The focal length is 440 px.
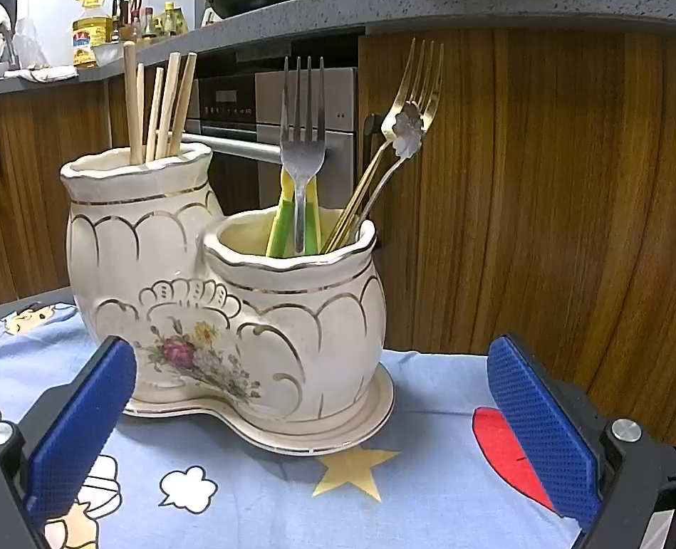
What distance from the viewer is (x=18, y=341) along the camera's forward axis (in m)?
0.271

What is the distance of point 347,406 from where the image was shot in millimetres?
212

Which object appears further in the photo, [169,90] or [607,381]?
[607,381]

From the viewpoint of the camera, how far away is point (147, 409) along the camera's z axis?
0.218 meters

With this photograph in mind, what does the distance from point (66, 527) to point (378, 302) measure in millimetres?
194

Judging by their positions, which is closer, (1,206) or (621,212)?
(621,212)

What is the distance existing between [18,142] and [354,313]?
129.5cm

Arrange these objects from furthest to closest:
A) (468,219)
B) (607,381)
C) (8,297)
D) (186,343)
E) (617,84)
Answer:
1. (8,297)
2. (468,219)
3. (607,381)
4. (617,84)
5. (186,343)

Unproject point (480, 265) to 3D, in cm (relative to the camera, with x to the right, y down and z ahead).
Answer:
(13.8, -0.6, 40.9)

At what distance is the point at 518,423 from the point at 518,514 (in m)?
0.122

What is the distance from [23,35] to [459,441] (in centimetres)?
186.8

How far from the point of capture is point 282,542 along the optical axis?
0.564 feet

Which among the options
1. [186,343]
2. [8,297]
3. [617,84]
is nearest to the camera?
[186,343]

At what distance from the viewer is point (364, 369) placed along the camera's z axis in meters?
0.205

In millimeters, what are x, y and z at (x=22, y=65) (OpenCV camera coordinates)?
(-1195, -758, 1201)

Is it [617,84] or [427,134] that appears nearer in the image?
[617,84]

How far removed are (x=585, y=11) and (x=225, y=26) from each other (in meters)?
0.496

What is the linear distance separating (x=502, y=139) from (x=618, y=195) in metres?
0.115

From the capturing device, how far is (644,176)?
268 mm

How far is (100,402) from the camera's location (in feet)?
0.286

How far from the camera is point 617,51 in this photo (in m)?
0.249

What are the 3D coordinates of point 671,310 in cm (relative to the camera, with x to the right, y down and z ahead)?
(26.6, 3.8, 27.5)

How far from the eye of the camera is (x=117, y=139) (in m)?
1.170
